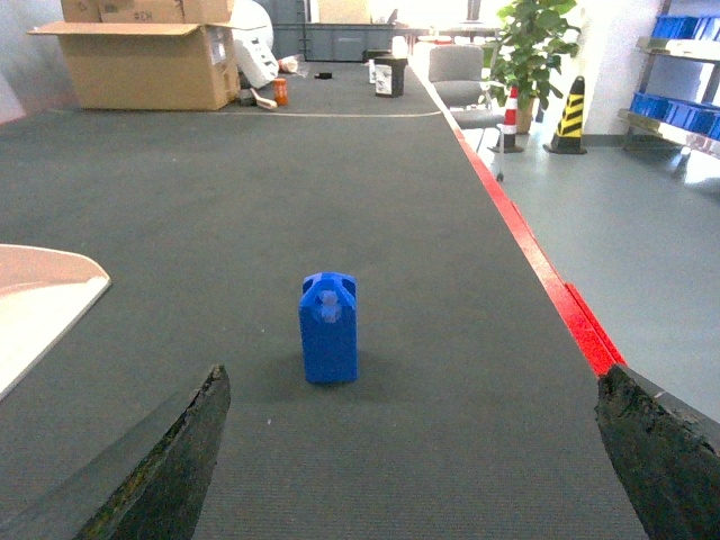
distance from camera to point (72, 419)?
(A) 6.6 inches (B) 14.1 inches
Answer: (B) 14.1 inches
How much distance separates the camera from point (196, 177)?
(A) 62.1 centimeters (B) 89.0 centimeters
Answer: (B) 89.0 centimeters
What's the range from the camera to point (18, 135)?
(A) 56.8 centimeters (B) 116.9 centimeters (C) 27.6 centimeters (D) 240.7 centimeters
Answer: (B) 116.9 centimeters
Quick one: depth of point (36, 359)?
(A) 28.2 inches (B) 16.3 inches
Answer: (B) 16.3 inches
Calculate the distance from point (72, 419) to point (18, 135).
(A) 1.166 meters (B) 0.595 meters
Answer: (A) 1.166 meters
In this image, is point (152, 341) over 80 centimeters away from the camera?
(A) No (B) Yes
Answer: (A) No
